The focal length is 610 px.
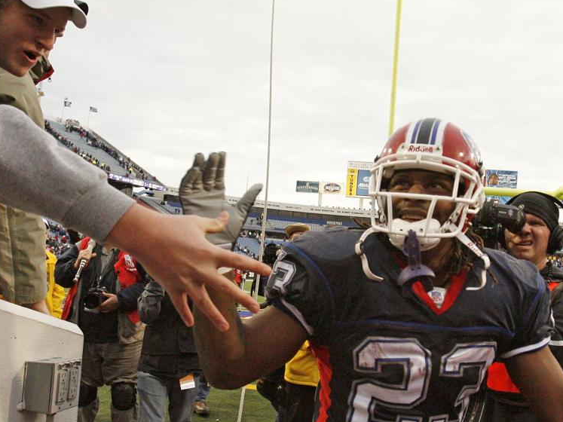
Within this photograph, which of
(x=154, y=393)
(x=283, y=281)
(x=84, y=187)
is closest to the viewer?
(x=84, y=187)

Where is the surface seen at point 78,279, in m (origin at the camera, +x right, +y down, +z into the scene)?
(-1.63, 0.55, 4.90)

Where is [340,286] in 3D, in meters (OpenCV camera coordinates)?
(0.17, 0.22, 1.75)

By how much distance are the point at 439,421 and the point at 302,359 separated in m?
2.50

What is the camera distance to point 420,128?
1960 mm

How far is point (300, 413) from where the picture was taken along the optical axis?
4182mm

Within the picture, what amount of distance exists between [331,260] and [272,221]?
56.6 meters

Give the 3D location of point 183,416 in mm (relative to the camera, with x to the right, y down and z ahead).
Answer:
(-665, 1394, 4135)

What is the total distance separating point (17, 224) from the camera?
6.16 feet

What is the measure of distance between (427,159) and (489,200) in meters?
1.41

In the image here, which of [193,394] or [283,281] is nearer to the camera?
[283,281]

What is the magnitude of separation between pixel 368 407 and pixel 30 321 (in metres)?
0.92

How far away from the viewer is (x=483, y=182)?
2.00m

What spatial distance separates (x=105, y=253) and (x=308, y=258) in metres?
3.54

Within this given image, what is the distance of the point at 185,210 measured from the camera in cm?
114

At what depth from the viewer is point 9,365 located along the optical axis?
4.24 feet

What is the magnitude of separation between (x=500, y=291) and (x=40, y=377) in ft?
4.23

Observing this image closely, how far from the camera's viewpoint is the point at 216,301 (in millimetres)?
1462

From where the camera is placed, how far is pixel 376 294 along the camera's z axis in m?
1.74

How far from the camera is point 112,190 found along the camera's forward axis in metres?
0.88

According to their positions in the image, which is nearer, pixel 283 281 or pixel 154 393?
pixel 283 281

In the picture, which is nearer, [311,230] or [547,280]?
[311,230]

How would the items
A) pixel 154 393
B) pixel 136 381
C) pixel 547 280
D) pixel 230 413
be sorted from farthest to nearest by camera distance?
pixel 230 413 → pixel 136 381 → pixel 154 393 → pixel 547 280
